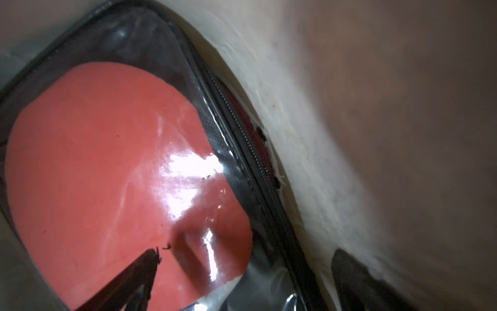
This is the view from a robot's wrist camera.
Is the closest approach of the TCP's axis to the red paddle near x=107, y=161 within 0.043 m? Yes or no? no
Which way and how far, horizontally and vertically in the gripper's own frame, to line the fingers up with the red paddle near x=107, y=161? It's 0.088 m left and 0.035 m up.
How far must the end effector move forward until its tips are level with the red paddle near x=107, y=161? The red paddle near x=107, y=161 is 0.035 m ahead.
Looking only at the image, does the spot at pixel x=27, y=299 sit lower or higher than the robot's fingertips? The spot at pixel x=27, y=299 is lower in the image.
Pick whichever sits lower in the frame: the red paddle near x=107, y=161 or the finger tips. In the frame, the finger tips appear lower than the red paddle near x=107, y=161.
